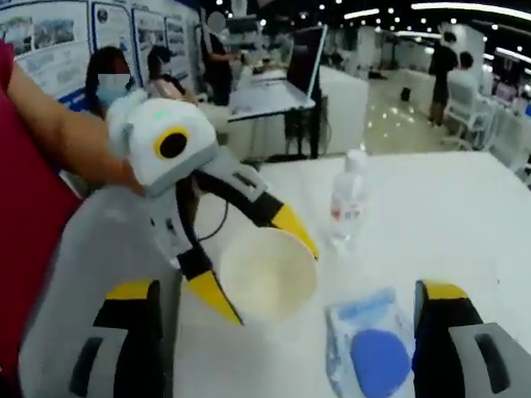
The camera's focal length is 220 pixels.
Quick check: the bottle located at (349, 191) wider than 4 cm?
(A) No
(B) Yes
B
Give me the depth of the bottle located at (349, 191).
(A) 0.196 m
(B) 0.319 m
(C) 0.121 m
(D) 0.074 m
B
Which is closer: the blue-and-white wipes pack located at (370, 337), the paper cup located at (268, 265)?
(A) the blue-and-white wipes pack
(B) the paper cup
B
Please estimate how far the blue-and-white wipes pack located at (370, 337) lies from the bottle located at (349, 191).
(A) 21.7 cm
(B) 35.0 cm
A
